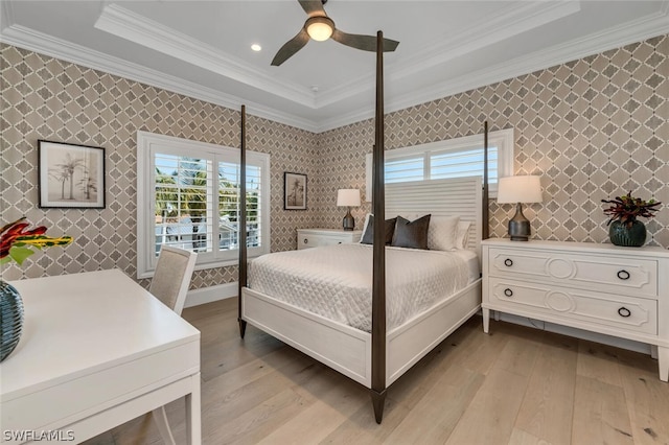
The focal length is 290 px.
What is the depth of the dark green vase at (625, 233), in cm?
229.4
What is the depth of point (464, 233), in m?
3.250
